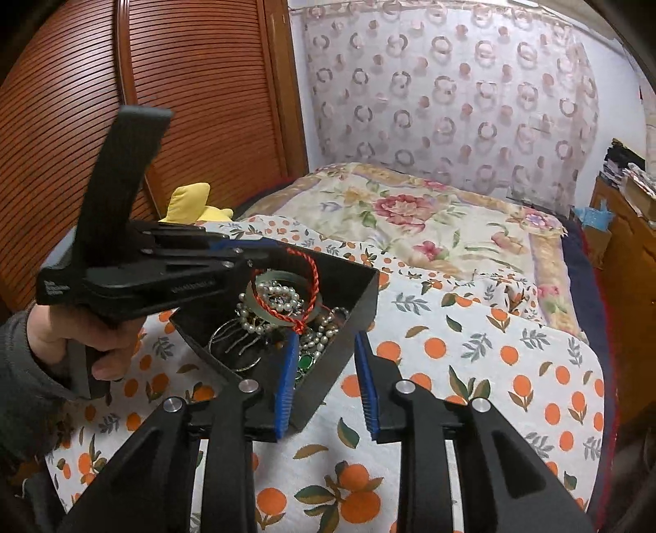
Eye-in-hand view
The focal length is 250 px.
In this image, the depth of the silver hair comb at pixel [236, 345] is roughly 22.3 centimetres.
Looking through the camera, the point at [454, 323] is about 21.8 centimetres away.
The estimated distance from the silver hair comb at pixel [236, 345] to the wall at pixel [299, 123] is 213.9 centimetres.
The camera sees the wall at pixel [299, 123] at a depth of 185.9 centimetres.
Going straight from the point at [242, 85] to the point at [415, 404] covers 124.9 centimetres.
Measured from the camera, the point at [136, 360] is 21.2 centimetres away.
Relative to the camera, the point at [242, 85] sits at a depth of 84.1 centimetres.
